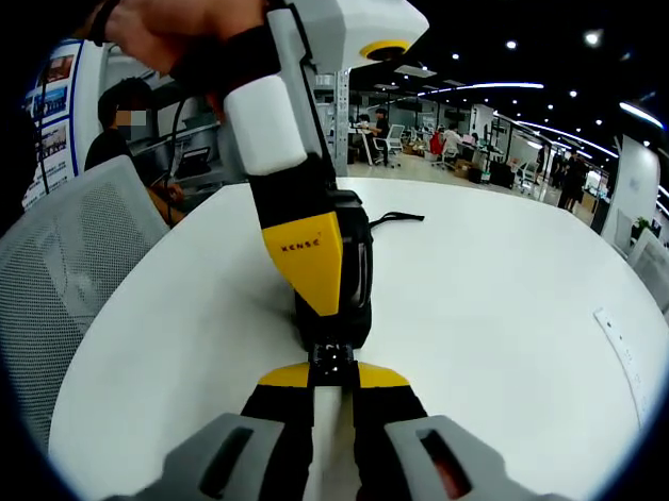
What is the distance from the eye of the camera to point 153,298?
167mm

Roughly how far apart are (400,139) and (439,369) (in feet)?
14.76

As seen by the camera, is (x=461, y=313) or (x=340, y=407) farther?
(x=461, y=313)

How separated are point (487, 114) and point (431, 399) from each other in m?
6.49

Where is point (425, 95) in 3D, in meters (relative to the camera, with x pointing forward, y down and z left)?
(4.536, -4.122, -2.381)

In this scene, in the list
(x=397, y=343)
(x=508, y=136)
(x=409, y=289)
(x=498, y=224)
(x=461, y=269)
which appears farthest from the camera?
(x=508, y=136)

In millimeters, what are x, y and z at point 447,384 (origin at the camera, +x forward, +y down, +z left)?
(110, 84, -72)

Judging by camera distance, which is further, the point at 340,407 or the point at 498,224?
the point at 498,224

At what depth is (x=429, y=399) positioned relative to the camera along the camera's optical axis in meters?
0.10

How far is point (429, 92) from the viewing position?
4460 mm

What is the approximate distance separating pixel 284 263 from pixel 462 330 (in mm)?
145

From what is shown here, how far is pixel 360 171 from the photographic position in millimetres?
3591

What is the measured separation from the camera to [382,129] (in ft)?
13.09

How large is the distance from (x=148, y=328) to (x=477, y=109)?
6625 mm

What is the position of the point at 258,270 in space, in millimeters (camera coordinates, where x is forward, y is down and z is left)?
(210, 19, 74)

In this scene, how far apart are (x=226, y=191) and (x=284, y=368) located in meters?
0.45

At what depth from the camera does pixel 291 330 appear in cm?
15.2

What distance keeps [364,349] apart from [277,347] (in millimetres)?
59

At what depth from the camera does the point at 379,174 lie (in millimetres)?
3438

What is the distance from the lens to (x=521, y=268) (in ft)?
0.69

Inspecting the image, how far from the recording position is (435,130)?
474.5 centimetres

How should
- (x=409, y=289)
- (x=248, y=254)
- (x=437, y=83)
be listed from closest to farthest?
(x=409, y=289) < (x=248, y=254) < (x=437, y=83)

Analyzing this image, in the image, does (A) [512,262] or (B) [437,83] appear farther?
(B) [437,83]
